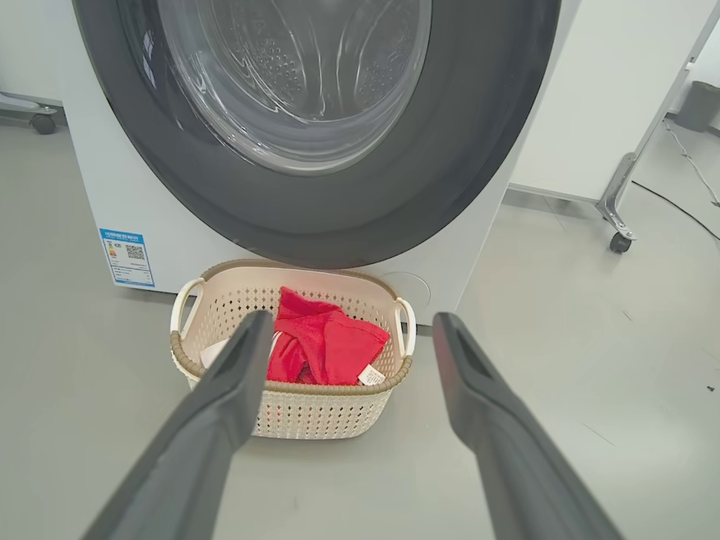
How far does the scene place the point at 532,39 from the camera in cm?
25.6

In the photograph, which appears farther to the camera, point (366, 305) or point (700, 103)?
point (700, 103)

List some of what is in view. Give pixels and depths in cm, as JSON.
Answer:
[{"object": "caster", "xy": [620, 243], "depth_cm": 88.8}, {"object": "basket", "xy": [294, 413], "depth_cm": 43.7}]

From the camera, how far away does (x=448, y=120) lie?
311 millimetres

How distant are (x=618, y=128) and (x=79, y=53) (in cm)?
104.2

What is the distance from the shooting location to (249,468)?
0.46 meters

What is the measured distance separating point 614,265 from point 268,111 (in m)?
0.78

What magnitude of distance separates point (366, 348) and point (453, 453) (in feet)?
0.59

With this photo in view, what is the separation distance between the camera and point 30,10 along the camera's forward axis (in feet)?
2.93

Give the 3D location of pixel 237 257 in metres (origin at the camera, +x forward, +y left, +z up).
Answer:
(0.575, 0.174, 0.017)

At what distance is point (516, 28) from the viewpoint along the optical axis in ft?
0.85

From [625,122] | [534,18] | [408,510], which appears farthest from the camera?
[625,122]

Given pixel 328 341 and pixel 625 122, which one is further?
pixel 625 122

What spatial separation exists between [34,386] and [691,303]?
44.29 inches

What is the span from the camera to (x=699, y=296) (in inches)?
32.81

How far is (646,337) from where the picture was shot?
689mm

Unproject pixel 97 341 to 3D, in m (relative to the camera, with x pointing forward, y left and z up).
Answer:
(0.540, 0.358, -0.098)

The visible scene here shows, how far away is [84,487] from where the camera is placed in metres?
0.40
